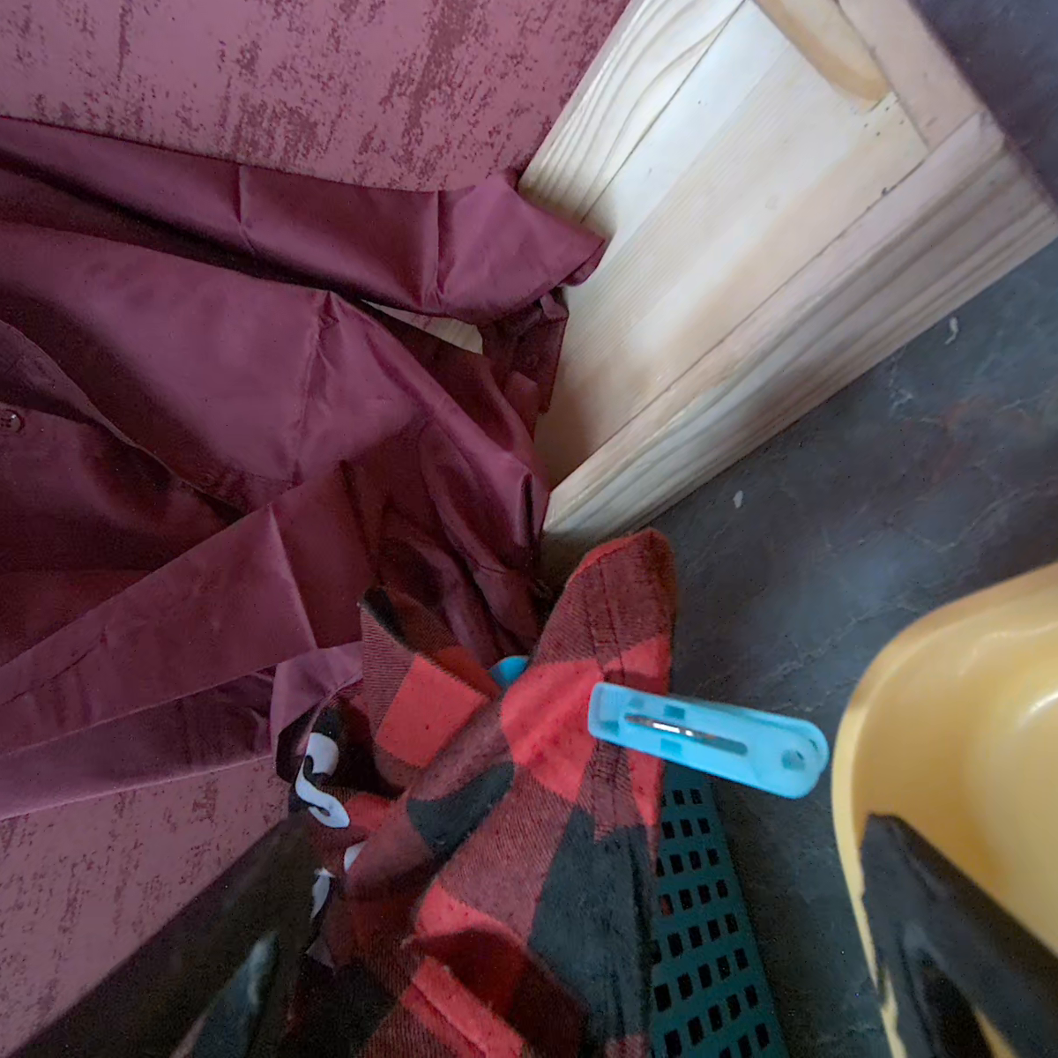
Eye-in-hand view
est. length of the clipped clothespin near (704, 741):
5.8 centimeters.
